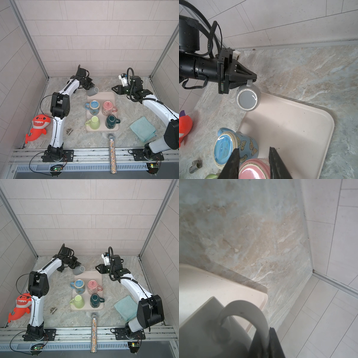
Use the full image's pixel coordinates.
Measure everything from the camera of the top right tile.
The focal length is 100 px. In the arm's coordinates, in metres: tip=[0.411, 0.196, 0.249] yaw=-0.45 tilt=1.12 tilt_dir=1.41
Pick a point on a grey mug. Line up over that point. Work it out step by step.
Grey mug: pixel (247, 99)
Going straight down, the gripper lands at: (297, 161)
Gap right in the image ~ -0.069 m
Gap up in the image ~ 0.125 m
Image right, in the arm's axes = (cos(yaw), sin(yaw)) = (cos(-0.45), sin(-0.45)) = (0.900, -0.435)
Image up, in the arm's axes = (-sin(yaw), cos(yaw)) = (0.435, 0.900)
Move = gap right * image right + gap up * image up = -0.069 * (0.900, -0.435) + 0.125 * (0.435, 0.900) = (-0.008, 0.143) m
Target = tip + move = (0.411, 0.196) + (-0.008, 0.143) = (0.403, 0.339) m
Length of the move = sqrt((-0.008)**2 + 0.143**2) = 0.143 m
Lined up already (within 0.02 m)? 0.143 >= 0.02, so no
